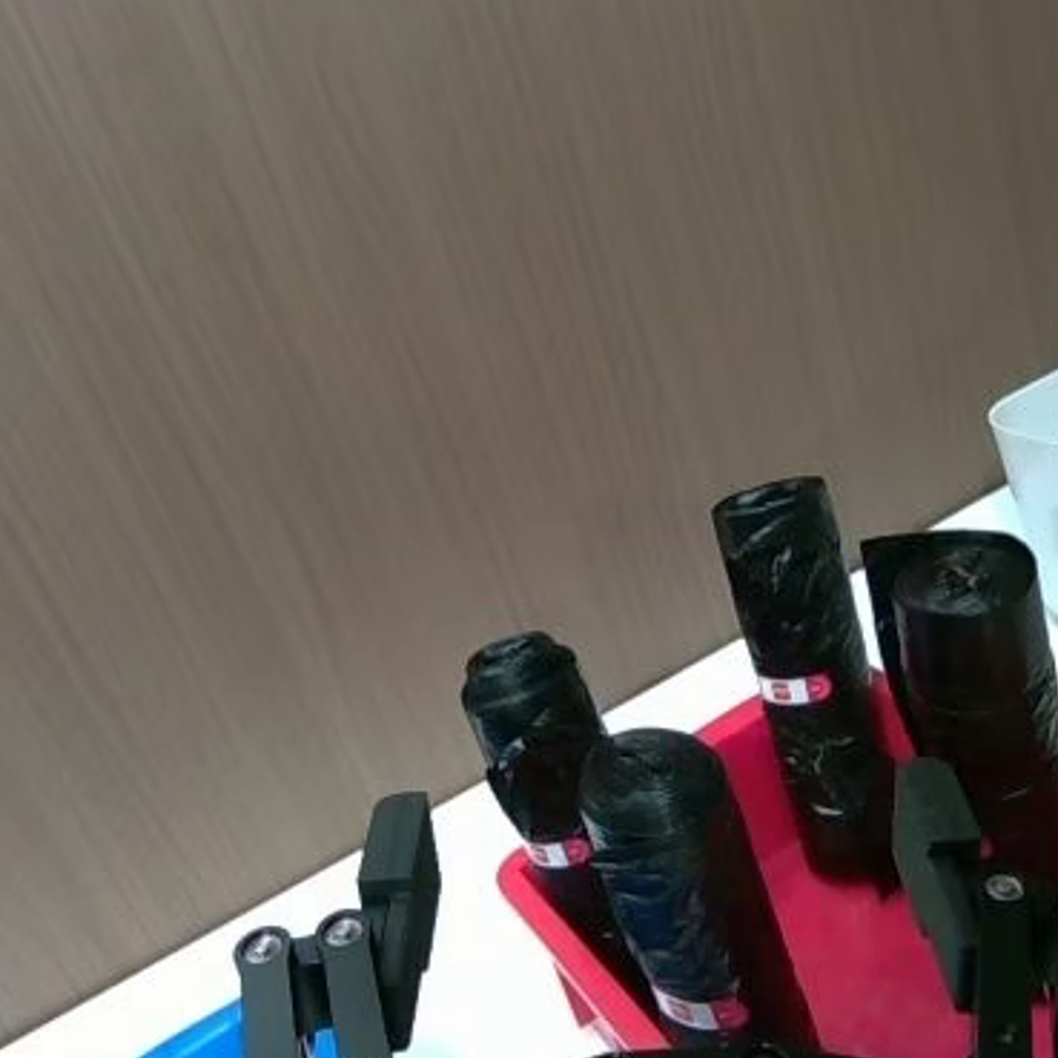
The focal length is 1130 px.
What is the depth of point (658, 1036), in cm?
33.7
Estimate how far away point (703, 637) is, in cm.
66.4
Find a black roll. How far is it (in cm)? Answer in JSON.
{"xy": [675, 858], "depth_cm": 29.1}
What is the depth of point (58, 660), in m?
0.506
